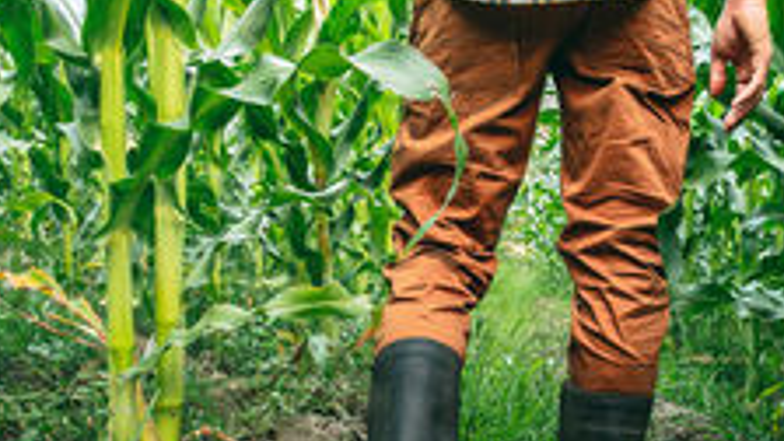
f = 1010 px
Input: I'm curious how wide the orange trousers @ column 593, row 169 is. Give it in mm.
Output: 417 millimeters
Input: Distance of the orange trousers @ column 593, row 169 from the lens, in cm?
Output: 148.4 centimeters
